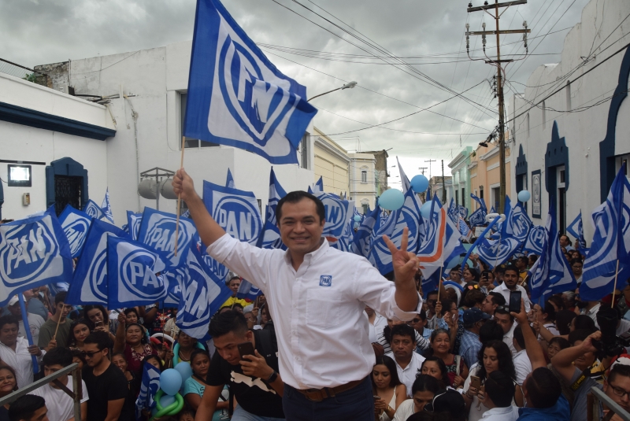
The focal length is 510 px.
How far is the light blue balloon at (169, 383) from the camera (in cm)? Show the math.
Edge pixels: (171, 368), (171, 395)
Real size: about 23.6 cm
Size in pixels = 395 - 368 = 27 px
Distance = focal length * real size / size in pixels = 510 * 23.6 / 27 = 445.8 cm
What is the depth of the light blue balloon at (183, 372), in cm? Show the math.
Edge pixels: (174, 367), (183, 385)
Real size: about 19.1 cm
Size in pixels = sqrt((183 - 174)^2 + (385 - 367)^2) = 20 px
Distance = focal length * real size / size in pixels = 510 * 19.1 / 20 = 487.1 cm
